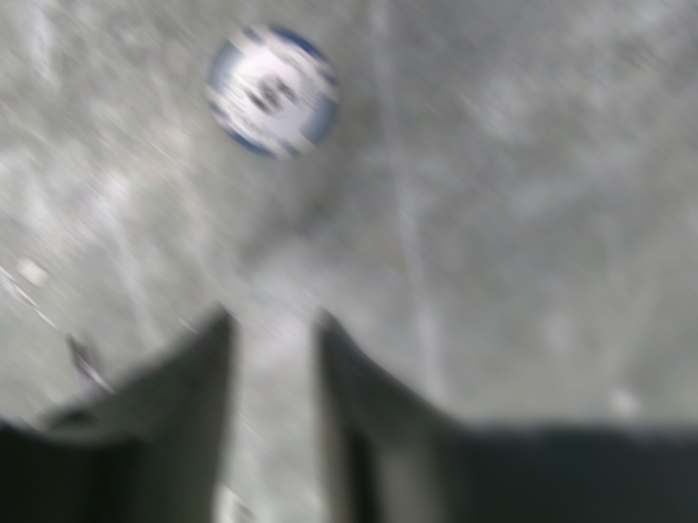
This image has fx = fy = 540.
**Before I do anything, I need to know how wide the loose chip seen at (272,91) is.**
41 mm

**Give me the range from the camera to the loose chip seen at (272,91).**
181 mm

